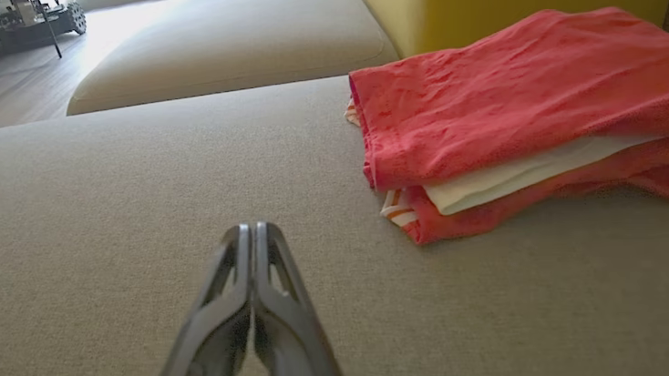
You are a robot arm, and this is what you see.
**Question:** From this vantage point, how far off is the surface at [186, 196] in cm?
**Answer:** 31.0 cm

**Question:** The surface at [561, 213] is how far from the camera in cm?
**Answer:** 27.5 cm

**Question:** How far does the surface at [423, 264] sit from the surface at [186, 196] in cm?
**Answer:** 16.3 cm

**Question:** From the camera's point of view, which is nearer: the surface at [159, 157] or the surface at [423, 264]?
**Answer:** The surface at [423, 264]

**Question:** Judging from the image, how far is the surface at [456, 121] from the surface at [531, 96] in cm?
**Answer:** 4.2 cm

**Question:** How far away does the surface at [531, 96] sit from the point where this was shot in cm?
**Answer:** 28.2 cm

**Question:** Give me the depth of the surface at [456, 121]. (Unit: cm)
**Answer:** 29.0 cm

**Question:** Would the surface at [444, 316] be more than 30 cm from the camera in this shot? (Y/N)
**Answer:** N

